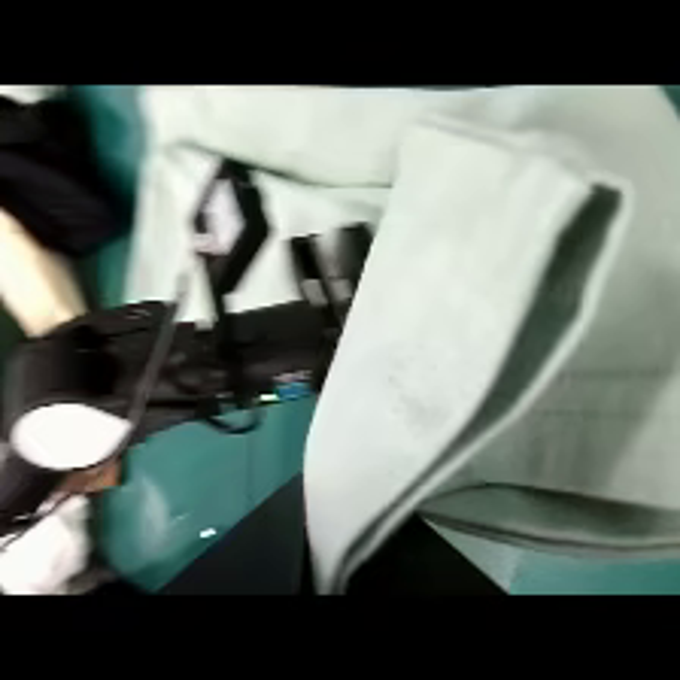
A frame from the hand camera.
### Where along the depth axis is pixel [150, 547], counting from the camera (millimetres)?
Pixel [150, 547] sits about 723 mm away.

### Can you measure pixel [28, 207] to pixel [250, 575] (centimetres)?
That's roughly 60.7 cm.

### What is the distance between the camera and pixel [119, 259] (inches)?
Pixel [119, 259] sits about 25.9 in away.

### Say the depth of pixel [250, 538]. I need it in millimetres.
About 123 mm from the camera.

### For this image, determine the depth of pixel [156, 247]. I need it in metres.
Pixel [156, 247] sits about 0.614 m away.

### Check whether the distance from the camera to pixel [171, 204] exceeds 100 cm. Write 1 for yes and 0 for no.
0

